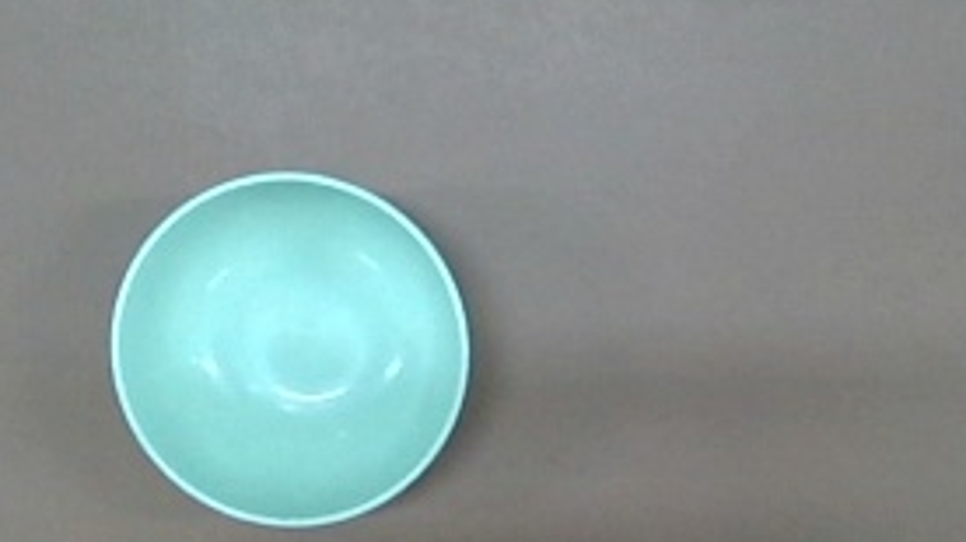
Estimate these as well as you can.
Question: How much distance separates the camera from the pale mint-green bowl at (288,319)? Round it. Reply in plain English.
Answer: Looks like 55 cm.

Question: the pale mint-green bowl at (288,319) how wide
Round it. Reply in plain English.
Answer: About 14 cm across.

